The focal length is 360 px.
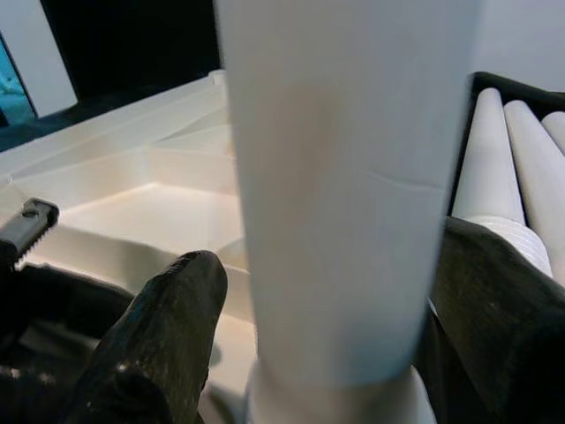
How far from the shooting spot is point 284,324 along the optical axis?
68mm

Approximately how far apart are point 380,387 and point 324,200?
46mm

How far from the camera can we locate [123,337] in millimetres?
63

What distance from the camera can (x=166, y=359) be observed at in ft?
0.209

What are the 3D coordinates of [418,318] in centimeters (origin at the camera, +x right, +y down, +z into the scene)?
(2.9, 2.4, 7.6)

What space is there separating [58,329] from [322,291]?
0.401ft

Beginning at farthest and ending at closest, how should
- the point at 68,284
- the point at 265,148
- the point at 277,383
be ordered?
1. the point at 68,284
2. the point at 277,383
3. the point at 265,148

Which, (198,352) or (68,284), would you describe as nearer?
(198,352)

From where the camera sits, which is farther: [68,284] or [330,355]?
[68,284]

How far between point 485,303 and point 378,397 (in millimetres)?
30

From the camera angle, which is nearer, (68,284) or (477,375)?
(477,375)

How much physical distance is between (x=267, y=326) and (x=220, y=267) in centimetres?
3.5

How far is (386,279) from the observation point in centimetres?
6.4

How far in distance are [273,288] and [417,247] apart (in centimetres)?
2.7

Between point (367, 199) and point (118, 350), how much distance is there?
0.049 metres

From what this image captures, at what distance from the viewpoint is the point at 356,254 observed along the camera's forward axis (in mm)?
60

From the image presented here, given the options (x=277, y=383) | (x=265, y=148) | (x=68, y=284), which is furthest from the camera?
(x=68, y=284)

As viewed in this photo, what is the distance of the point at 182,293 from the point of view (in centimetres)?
7.5

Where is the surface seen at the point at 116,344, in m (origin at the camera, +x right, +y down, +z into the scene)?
(-0.029, 0.024, 0.062)

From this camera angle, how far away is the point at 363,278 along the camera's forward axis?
62 millimetres

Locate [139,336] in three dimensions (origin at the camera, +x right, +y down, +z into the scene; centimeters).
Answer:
(-2.5, 2.3, 6.3)

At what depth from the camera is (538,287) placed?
0.062m

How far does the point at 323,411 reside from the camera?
0.248 feet
